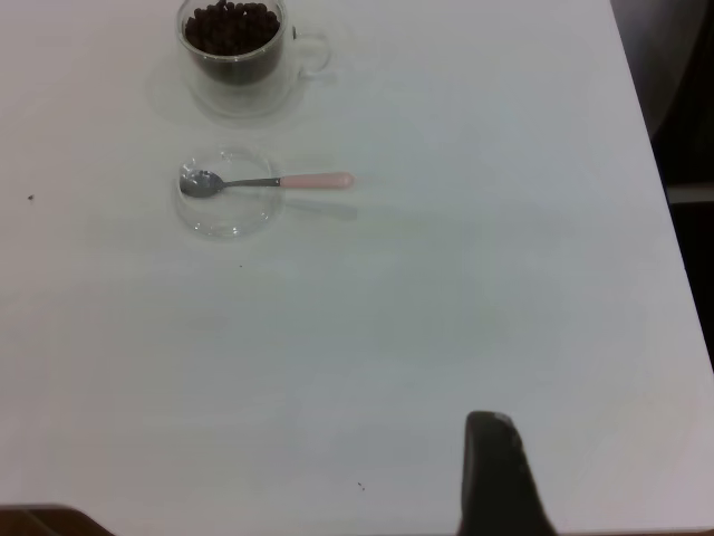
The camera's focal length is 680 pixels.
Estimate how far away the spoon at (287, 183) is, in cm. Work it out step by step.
Real span ~ 14.0 cm
Edge pixels: (180, 183), (351, 183)
Apparent span = 351 - 180 = 171 px
Depth = focal length * real span / apparent span = 680 * 14.0 / 171 = 55.7 cm
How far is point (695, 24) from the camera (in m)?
0.833
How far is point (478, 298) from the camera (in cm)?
51.1
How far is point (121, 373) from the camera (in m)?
0.485
